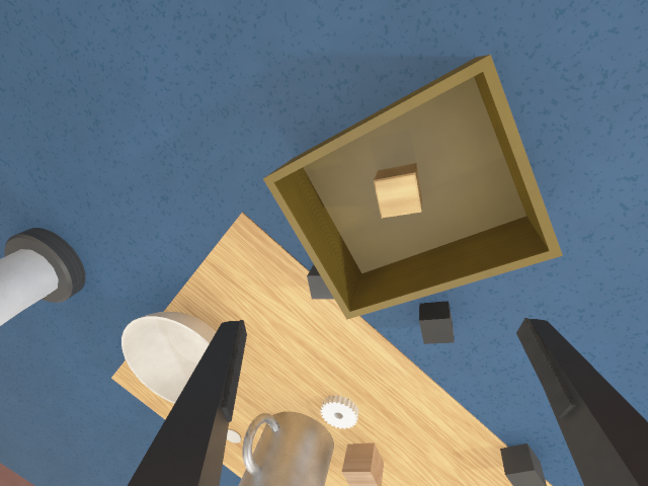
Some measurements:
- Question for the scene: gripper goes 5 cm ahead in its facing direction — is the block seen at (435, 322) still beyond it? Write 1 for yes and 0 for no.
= 1
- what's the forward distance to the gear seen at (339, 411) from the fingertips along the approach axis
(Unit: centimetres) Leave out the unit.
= 9.7
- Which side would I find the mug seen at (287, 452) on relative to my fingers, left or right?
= left
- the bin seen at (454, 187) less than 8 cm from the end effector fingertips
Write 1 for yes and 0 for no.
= 0
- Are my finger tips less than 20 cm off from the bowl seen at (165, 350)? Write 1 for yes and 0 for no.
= 0
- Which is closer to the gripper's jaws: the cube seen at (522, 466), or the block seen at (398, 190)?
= block
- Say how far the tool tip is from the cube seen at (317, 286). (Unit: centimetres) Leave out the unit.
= 18.1
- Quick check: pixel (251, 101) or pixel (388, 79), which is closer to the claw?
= pixel (388, 79)
